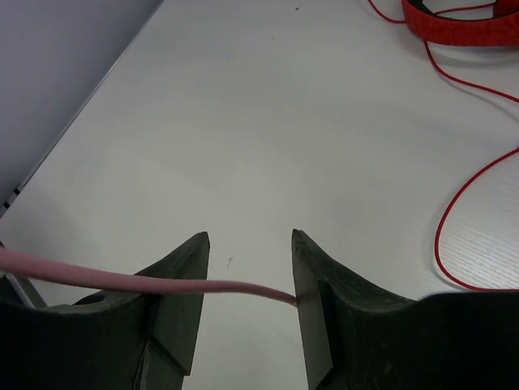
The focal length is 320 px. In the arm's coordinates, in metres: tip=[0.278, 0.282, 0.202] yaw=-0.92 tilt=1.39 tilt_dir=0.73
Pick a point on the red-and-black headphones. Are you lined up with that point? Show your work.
Red-and-black headphones: at (499, 30)
Where the gripper would land if lowered vertically: (330, 303)
Offset right in the image ≈ 0.188 m
Offset up in the image ≈ 0.210 m
Image right, in the arm's axes = (cos(yaw), sin(yaw)) = (cos(-0.92), sin(-0.92)) = (0.606, -0.796)
Image up, in the arm's axes = (-sin(yaw), cos(yaw)) = (0.796, 0.606)
Move = offset right × image right + offset up × image up = 0.188 × (0.606, -0.796) + 0.210 × (0.796, 0.606) = (0.281, -0.022) m
Goal = tip + move = (0.278, 0.282) + (0.281, -0.022) = (0.559, 0.260) m
Distance to move = √(0.281² + (-0.022)²) = 0.282 m
Lined up (within 0.02 m)? 0.282 ≥ 0.02, so no
